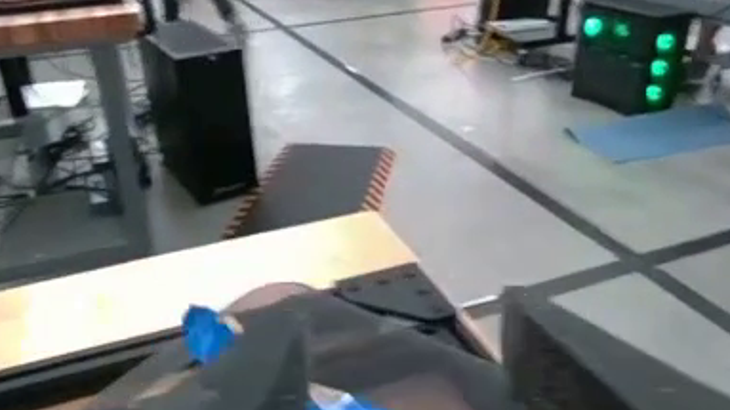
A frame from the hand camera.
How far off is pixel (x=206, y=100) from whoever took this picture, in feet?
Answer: The camera sees pixel (x=206, y=100) at a depth of 7.1 feet.
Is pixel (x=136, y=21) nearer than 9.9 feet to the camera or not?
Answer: yes
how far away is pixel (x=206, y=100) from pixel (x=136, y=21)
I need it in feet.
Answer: Going straight from pixel (x=136, y=21) to pixel (x=206, y=100) covers 2.5 feet.
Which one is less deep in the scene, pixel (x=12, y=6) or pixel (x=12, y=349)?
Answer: Depth-wise, of pixel (x=12, y=6) and pixel (x=12, y=349), the nearer is pixel (x=12, y=349).
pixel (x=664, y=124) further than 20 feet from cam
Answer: no
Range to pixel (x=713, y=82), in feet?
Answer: Pixel (x=713, y=82) sits 11.1 feet from the camera.
